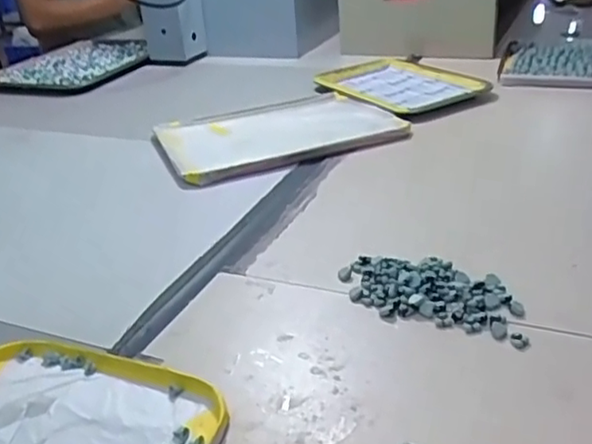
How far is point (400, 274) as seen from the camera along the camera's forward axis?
52.6 cm

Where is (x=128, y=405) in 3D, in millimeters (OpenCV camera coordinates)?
(-112, 123, 425)

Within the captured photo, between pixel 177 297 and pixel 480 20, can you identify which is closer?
pixel 177 297

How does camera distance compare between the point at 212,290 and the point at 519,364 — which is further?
the point at 212,290

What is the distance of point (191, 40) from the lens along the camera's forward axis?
50.44 inches

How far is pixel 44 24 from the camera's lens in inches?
64.42

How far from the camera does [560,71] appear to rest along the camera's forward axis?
3.375ft

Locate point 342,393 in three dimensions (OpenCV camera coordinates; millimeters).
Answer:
(31, 115, 426)

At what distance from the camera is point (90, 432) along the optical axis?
40.5 cm

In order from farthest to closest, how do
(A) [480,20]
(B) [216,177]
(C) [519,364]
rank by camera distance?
1. (A) [480,20]
2. (B) [216,177]
3. (C) [519,364]

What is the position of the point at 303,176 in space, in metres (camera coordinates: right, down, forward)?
(0.009, -0.054, 0.750)

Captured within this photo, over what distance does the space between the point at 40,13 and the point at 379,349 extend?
1494mm

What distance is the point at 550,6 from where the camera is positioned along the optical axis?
1.597 m

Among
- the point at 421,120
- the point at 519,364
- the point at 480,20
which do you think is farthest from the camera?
the point at 480,20

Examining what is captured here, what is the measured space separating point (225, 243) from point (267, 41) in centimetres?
95.1

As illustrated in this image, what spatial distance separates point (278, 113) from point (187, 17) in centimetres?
45.8

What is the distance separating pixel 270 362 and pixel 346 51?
994mm

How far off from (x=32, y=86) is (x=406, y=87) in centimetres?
69.7

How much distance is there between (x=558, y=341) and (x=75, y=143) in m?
0.718

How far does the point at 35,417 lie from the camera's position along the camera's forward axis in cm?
41.7

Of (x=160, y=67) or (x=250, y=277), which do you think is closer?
(x=250, y=277)

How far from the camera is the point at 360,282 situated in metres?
0.539

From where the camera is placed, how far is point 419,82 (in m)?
1.047
